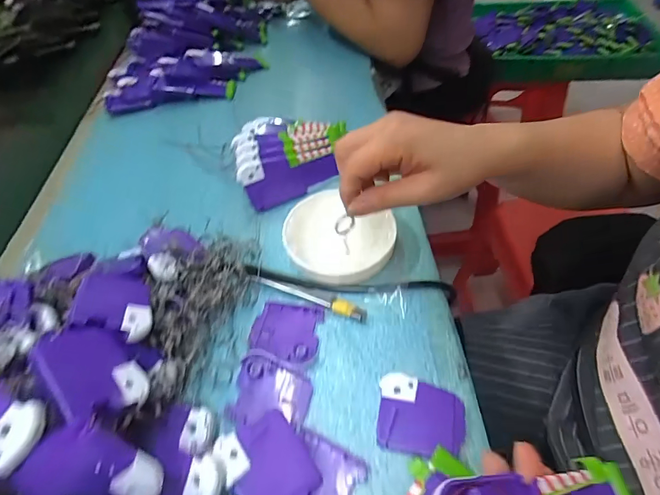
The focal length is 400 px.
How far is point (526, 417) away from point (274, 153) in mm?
362

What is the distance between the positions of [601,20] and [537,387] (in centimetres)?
123.0

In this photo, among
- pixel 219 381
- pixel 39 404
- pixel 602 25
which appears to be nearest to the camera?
pixel 39 404

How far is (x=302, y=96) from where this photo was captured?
642 mm

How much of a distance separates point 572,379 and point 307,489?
0.841 ft

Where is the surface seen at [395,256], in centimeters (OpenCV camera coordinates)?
(6.3, 0.8, 37.6)

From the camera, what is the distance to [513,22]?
3.683 ft

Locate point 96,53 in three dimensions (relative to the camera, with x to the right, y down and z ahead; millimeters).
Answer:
(-515, -432, 879)

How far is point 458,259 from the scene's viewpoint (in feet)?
3.73

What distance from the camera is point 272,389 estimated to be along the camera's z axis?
1.041 ft

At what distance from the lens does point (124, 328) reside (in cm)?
29.6

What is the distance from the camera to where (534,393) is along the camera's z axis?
1.217 feet

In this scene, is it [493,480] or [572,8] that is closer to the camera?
[493,480]

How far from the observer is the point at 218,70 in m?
0.59

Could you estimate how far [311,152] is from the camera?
0.44 meters

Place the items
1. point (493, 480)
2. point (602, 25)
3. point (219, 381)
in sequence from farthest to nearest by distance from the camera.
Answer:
point (602, 25) > point (219, 381) > point (493, 480)

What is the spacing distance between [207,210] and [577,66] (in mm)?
1085

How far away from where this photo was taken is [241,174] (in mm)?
414

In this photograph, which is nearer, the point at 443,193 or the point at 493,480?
the point at 493,480

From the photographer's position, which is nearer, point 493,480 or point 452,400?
point 493,480

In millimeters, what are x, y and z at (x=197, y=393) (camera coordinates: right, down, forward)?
(-104, 114, 327)

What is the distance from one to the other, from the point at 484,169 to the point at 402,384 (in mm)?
173

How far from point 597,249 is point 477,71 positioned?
0.58 m
